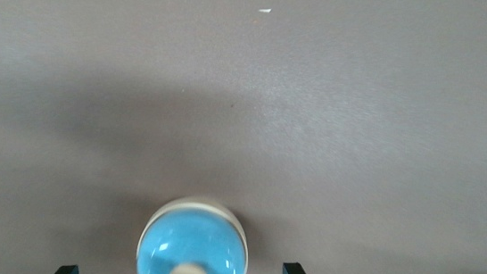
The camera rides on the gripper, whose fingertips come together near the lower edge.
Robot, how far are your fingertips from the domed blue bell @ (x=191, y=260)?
8 millimetres
